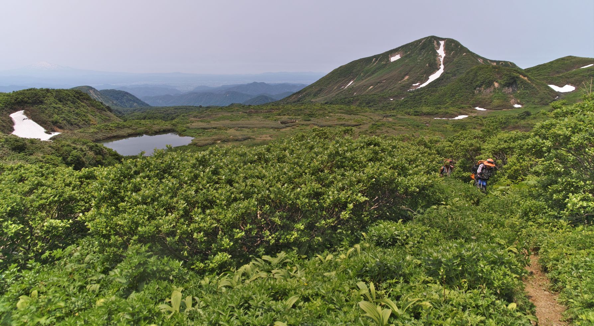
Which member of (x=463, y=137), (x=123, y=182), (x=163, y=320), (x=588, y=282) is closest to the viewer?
(x=163, y=320)

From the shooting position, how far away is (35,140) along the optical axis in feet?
66.2

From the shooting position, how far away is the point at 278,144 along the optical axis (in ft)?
29.6

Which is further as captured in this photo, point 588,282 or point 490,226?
point 490,226

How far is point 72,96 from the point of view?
55906 mm

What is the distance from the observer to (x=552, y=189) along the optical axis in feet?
22.7

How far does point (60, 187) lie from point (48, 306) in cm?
400

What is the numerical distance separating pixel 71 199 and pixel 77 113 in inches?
2376

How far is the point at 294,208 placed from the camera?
5.69 meters

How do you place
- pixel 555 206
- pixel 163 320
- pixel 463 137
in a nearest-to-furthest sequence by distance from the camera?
1. pixel 163 320
2. pixel 555 206
3. pixel 463 137

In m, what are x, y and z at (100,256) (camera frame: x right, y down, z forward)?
(-3.46, 1.65, 4.32)

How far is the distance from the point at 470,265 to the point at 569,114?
863cm

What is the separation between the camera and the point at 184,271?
416 cm

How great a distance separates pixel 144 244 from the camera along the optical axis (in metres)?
4.56

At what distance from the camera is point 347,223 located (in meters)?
6.07

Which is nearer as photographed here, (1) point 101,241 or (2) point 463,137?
(1) point 101,241

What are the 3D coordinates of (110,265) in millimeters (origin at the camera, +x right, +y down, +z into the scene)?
(-3351, 1838, 4410)

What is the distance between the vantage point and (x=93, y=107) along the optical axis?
6109 centimetres

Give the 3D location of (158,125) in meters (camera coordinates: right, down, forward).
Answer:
(-30.56, -8.20, 54.25)

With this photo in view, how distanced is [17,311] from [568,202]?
10.3 meters

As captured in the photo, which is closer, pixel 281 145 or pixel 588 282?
pixel 588 282

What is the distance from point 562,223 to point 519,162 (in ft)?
21.5

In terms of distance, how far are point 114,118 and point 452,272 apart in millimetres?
78470
